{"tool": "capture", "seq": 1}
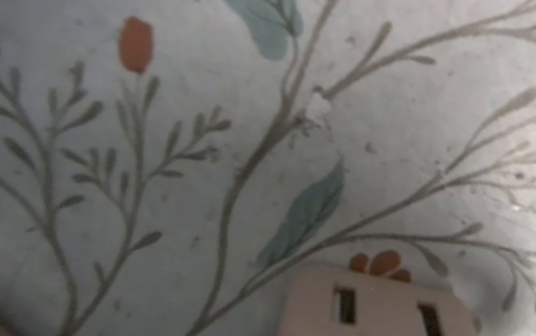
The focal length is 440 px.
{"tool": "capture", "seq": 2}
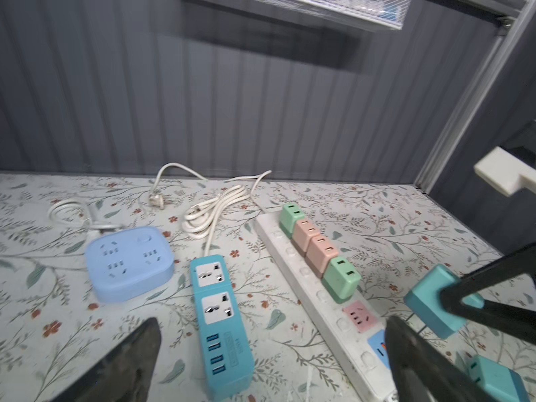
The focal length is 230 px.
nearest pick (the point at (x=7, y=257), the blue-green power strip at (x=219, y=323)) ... the blue-green power strip at (x=219, y=323)
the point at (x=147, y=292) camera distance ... 31.3 centimeters
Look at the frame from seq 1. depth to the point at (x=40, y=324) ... 11.9 centimeters
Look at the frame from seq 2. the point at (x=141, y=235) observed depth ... 34.7 centimeters
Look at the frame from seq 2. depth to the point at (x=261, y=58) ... 49.4 centimeters
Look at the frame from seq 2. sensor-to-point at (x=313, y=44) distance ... 49.9 centimeters
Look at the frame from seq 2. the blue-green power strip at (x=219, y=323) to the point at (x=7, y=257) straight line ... 32.2 centimeters
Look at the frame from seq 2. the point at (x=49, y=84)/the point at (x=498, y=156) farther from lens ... the point at (x=49, y=84)
